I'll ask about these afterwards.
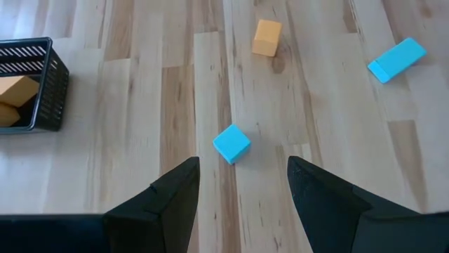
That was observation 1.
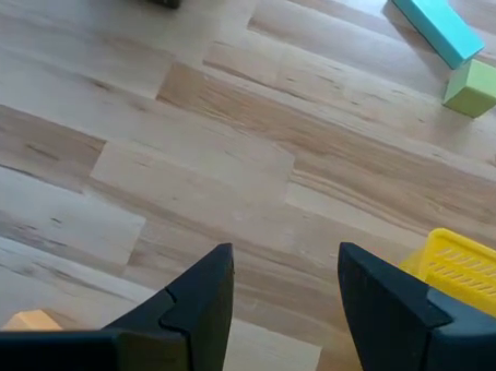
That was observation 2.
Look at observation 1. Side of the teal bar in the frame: right.
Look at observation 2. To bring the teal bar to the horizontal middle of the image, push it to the left.
